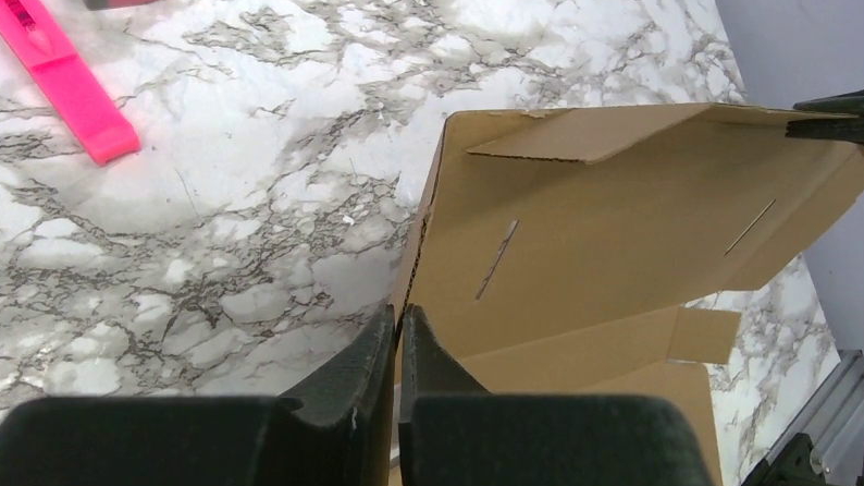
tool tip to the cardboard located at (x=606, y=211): 145 millimetres
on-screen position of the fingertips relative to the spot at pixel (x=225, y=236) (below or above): below
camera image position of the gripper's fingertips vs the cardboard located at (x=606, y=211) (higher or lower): lower
